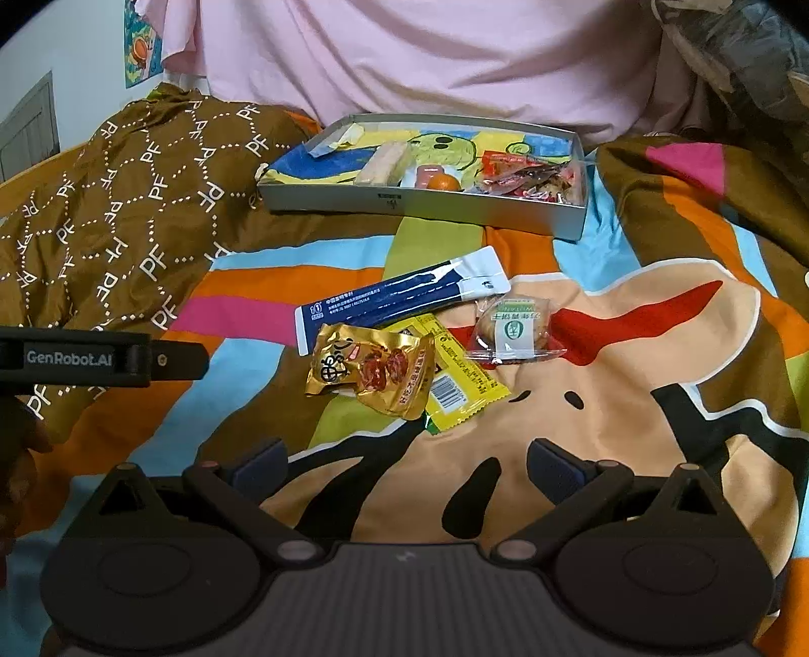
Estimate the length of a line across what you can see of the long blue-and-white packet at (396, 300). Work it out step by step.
True size ~ 17.5 cm
Edges: (295, 333), (502, 267)
Apparent size = sqrt((502 - 295)**2 + (333 - 267)**2) = 217 px
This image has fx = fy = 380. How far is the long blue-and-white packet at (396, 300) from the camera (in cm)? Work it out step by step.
Distance from the camera = focal length * true size / apparent size = 380 * 17.5 / 217 = 30.6 cm
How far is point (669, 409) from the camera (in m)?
0.158
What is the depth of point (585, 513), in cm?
6.6
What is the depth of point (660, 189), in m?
0.283
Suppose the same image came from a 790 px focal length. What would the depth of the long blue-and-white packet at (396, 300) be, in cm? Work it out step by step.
Distance from the camera = focal length * true size / apparent size = 790 * 17.5 / 217 = 63.7 cm
